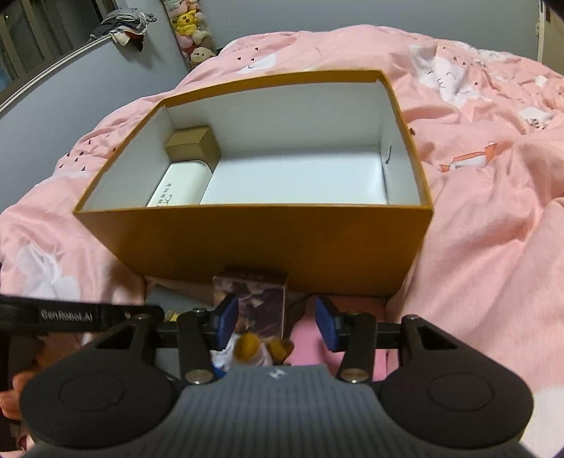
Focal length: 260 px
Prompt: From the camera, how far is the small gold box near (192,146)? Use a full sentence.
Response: The camera sees the small gold box near (192,146) at a depth of 328 mm.

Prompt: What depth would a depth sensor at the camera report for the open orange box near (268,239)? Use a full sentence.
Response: Measured from the camera, the open orange box near (268,239) is 175 mm away.

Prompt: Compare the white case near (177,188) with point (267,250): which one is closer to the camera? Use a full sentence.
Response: In the comparison between the white case near (177,188) and point (267,250), the closer to the camera is point (267,250).

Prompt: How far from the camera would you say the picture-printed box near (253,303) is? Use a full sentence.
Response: The picture-printed box near (253,303) lies at roughly 194 mm from the camera.

